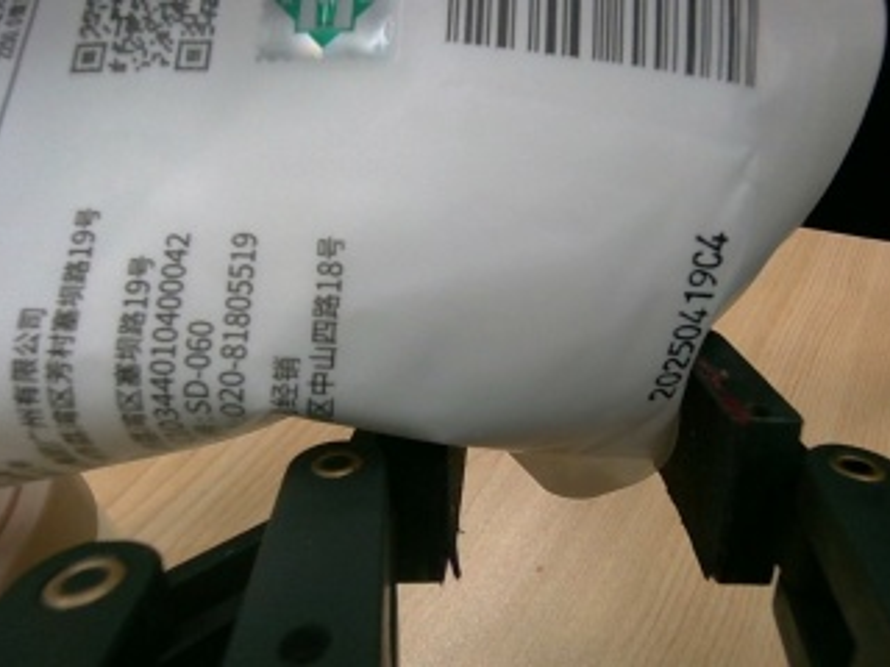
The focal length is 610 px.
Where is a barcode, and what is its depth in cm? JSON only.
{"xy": [691, 37], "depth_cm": 6.0}
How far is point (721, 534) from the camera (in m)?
0.074
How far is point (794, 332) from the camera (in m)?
0.269
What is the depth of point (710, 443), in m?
0.076
